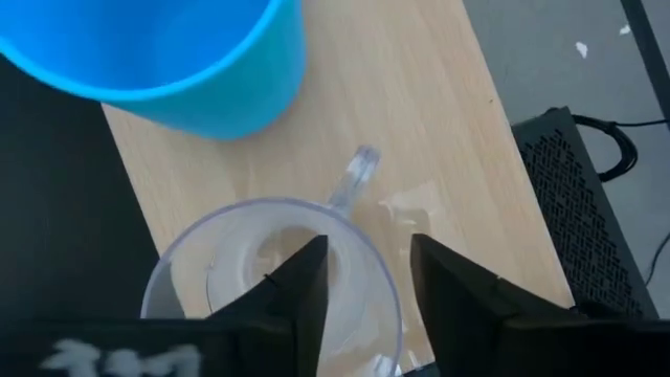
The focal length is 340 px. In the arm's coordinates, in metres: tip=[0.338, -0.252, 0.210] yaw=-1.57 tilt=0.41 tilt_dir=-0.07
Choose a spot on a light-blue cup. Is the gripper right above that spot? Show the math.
Light-blue cup: pixel (157, 52)
Spot straight below the gripper: (352, 231)
Error right in the image ≈ -0.090 m
Error up in the image ≈ 0.082 m
Image right, in the arm's axes = (cos(yaw), sin(yaw)) = (cos(-1.57), sin(-1.57)) = (0.001, -1.000)
Image up, in the arm's axes = (-sin(yaw), cos(yaw)) = (1.000, 0.001)
Move = error right · image right + error up · image up = -0.090 · (0.001, -1.000) + 0.082 · (1.000, 0.001) = (0.082, 0.090) m
Goal = tip + move = (0.338, -0.252) + (0.082, 0.090) = (0.420, -0.162) m
Distance to move = √(0.082² + 0.090²) = 0.122 m
Lined up (within 0.02 m)? 0.122 ≥ 0.02, so no
